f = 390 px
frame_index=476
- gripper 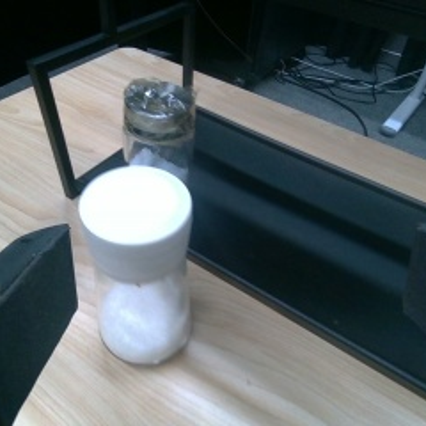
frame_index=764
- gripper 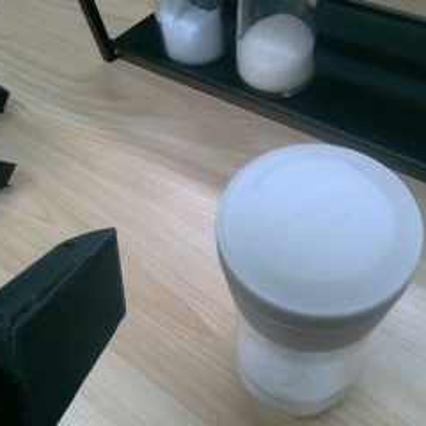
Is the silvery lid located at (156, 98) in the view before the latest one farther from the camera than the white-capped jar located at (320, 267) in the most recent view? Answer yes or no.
Yes
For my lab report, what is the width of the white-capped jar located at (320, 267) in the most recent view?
4.9 cm
